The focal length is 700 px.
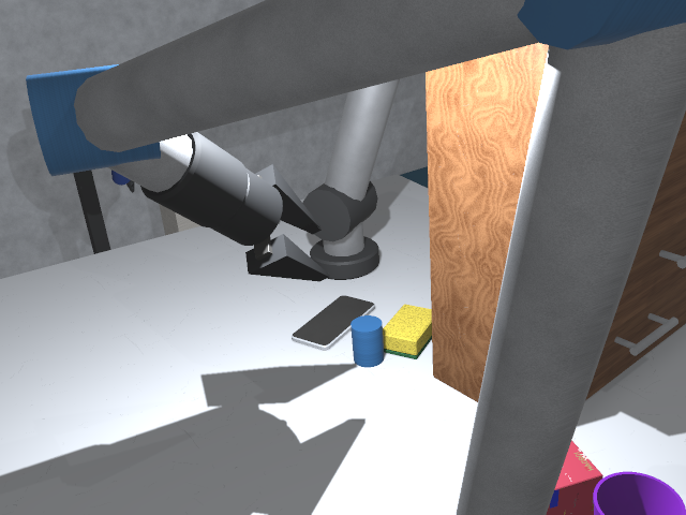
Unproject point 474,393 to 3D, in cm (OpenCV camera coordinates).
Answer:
(17.0, 17.5, 90.4)

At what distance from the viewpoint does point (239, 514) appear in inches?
30.29

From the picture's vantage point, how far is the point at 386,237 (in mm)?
1389

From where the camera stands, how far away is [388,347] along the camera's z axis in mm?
1017

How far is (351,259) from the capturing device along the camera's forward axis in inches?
48.61

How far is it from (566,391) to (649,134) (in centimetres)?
13.9

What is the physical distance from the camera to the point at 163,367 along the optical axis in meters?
1.039

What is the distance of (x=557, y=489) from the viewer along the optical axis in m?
0.663

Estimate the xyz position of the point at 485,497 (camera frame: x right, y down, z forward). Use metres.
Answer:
(0.082, 0.139, 0.405)

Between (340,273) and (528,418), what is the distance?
35.02 inches

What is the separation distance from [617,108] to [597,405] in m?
0.720

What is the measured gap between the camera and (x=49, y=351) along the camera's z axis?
1.106 meters

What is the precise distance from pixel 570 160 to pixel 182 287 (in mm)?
1075

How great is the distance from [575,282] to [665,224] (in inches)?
17.60

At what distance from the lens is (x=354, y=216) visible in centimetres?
119.1

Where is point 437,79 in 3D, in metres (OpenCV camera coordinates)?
(0.105, -0.196, 0.773)

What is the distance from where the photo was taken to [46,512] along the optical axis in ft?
2.619
